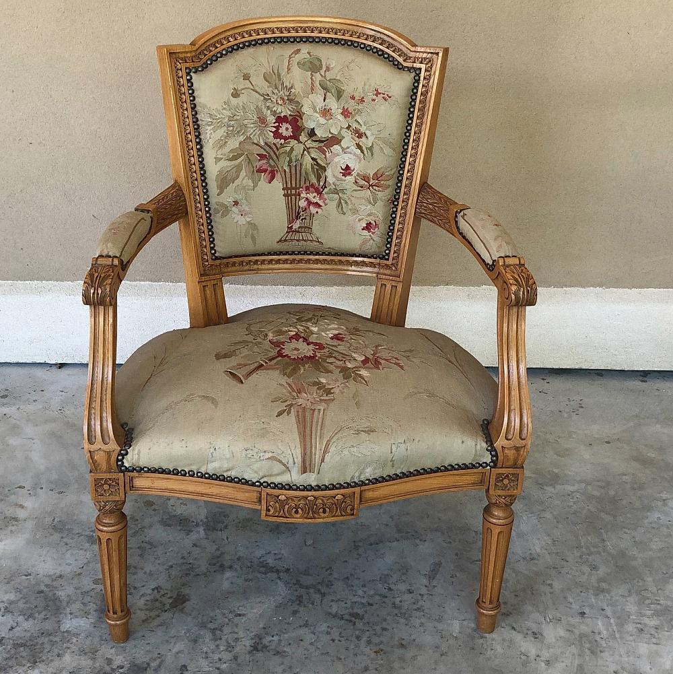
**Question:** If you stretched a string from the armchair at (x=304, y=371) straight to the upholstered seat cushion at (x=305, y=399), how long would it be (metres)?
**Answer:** 0.07

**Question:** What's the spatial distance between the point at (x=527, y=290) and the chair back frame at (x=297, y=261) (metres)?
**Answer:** 0.49

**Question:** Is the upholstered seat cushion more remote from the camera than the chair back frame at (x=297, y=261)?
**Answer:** No.

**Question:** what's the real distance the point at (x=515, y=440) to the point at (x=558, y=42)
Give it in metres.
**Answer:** 1.05

